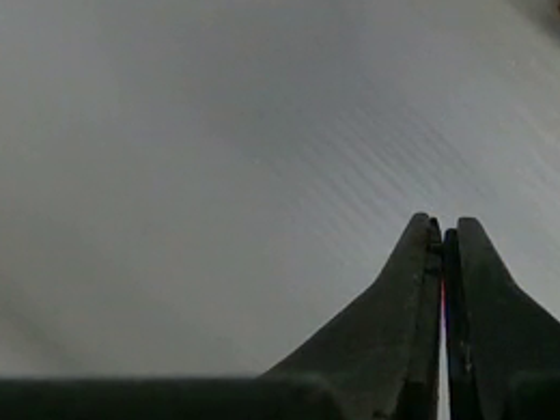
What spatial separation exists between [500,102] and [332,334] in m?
0.130

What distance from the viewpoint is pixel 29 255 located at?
0.868 ft

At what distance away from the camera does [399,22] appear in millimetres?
209

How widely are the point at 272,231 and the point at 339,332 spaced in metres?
0.146

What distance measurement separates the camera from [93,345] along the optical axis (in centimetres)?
27.1

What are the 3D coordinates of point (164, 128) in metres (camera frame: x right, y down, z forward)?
(-0.030, -0.022, 0.237)

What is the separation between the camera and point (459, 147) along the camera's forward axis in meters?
0.217

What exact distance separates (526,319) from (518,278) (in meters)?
0.137

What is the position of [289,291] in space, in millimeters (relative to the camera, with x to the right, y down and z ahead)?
(3, 23, 248)

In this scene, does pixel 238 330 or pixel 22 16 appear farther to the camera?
pixel 238 330

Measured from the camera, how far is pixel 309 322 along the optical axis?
250 mm

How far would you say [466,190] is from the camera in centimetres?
22.2

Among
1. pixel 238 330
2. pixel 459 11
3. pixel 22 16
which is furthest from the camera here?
pixel 238 330

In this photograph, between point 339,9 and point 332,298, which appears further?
point 332,298

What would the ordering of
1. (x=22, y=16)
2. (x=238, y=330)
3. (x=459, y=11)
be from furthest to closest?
(x=238, y=330)
(x=22, y=16)
(x=459, y=11)

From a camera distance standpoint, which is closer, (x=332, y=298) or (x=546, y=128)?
(x=546, y=128)

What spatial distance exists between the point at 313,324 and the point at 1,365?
3.88 inches

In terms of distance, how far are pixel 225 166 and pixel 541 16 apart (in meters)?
0.094

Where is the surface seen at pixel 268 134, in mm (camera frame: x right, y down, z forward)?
(-3, -20, 230)

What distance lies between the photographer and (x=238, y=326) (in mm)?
256

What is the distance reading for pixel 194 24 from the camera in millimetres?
223

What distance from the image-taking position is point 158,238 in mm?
251

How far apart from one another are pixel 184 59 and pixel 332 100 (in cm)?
4.1
